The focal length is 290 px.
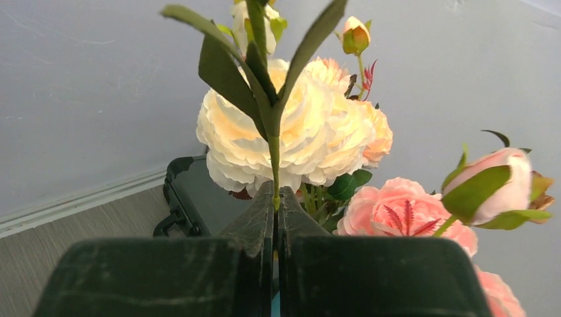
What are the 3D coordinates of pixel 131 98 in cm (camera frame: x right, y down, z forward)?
(-30.1, -12.3, 56.7)

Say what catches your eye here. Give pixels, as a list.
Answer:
- thin green leafy stem (272, 155)

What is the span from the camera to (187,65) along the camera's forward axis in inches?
24.13

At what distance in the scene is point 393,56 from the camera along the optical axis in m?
0.504

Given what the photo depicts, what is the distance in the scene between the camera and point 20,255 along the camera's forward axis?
0.449 meters

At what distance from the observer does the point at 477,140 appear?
18.06 inches

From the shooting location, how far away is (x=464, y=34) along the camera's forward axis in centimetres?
43.4

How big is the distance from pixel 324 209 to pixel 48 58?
46.6 cm

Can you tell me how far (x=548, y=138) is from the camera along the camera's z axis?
0.406 metres

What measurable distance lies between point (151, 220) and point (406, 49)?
0.583 m

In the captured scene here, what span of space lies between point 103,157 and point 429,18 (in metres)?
0.678

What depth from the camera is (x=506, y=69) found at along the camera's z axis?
41.5 centimetres

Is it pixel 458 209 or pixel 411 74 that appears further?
pixel 411 74

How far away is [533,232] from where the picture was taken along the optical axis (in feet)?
1.453

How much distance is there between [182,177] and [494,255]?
1.901ft

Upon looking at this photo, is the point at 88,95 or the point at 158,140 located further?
the point at 158,140

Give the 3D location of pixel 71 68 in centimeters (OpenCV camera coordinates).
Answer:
(-33.9, -14.6, 45.4)

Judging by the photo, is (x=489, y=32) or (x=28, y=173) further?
(x=28, y=173)
